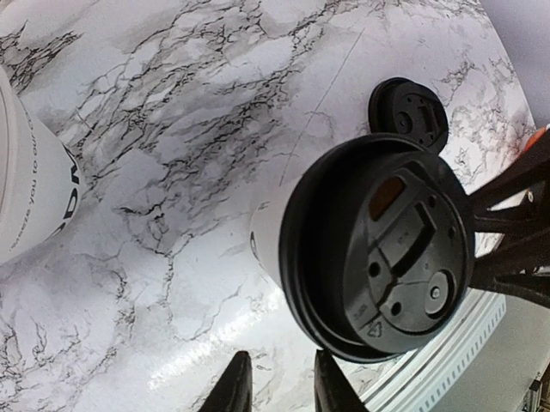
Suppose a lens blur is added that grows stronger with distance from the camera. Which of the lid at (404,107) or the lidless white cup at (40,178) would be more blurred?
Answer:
The lid
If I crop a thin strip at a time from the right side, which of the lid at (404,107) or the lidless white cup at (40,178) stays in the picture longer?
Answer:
The lidless white cup
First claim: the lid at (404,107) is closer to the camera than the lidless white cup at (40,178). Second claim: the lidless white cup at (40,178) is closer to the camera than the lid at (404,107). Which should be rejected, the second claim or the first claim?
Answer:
The first claim
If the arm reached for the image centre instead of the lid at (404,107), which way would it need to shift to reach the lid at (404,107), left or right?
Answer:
Right
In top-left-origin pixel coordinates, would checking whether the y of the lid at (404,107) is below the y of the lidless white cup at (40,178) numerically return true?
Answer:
Yes
